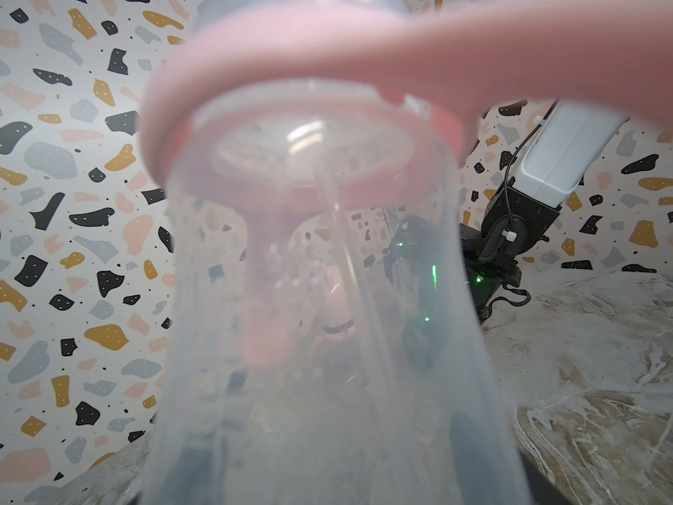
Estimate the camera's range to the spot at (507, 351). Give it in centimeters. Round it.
45 cm.

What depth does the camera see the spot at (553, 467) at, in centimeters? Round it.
28 cm.

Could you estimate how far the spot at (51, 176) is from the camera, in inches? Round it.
18 in.

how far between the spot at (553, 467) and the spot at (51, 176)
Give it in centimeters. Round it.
77 cm.

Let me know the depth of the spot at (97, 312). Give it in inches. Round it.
19 in.

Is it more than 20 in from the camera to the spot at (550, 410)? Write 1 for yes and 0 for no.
0

